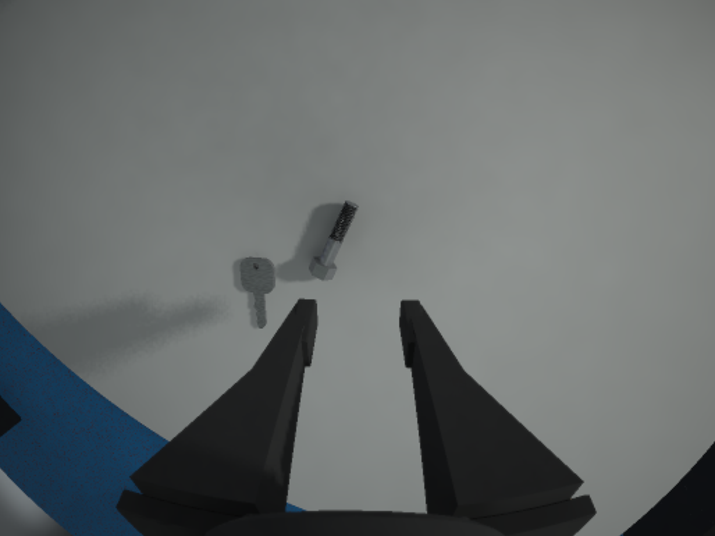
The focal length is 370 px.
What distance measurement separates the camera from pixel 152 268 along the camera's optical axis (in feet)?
0.73

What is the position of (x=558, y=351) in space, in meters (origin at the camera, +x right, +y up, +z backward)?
(0.123, -0.052, -0.198)

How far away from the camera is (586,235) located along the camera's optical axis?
0.17m

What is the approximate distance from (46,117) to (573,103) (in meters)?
0.37

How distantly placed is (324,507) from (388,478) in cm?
7.4

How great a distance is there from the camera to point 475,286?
19.3 centimetres

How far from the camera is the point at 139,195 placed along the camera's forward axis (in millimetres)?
207

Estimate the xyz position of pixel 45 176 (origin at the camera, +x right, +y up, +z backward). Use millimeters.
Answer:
(-256, 72, -216)

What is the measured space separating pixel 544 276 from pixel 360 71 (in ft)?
0.48

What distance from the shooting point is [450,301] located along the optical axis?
0.20m

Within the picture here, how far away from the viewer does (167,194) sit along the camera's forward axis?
0.20 meters

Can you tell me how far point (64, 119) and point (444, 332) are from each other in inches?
12.22

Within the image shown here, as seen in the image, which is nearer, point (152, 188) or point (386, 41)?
point (386, 41)

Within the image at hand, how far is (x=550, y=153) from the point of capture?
0.545ft

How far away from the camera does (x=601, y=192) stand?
167 mm

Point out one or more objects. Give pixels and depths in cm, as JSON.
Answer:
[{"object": "bolt", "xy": [338, 235], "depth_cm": 18.7}, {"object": "key", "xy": [258, 283], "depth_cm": 20.8}]

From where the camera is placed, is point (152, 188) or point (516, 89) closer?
point (516, 89)
